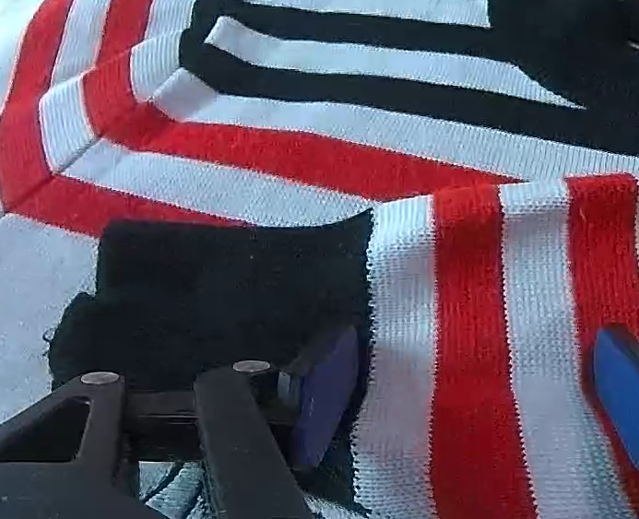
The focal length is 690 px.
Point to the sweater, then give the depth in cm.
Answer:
(313, 89), 23.0 cm

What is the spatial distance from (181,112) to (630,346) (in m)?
0.169

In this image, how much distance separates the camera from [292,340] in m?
0.163

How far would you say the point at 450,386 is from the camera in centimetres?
15.3

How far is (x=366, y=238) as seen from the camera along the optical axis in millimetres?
177

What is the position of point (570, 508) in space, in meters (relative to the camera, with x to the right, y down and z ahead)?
(0.049, 0.053, 0.130)

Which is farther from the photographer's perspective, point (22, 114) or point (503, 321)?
point (22, 114)

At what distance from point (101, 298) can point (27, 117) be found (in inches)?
3.81

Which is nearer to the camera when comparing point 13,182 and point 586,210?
point 586,210

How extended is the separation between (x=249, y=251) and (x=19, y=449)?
4.20 inches

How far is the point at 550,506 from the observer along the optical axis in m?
0.131

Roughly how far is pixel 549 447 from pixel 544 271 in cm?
4.7

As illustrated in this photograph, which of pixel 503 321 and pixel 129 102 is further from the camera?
pixel 129 102

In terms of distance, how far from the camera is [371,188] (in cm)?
19.6

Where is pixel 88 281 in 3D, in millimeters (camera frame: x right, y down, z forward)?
(-65, 7, 184)

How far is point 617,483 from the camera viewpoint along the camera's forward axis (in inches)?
5.17

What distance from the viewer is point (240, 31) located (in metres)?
0.256

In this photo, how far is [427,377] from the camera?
0.509 feet
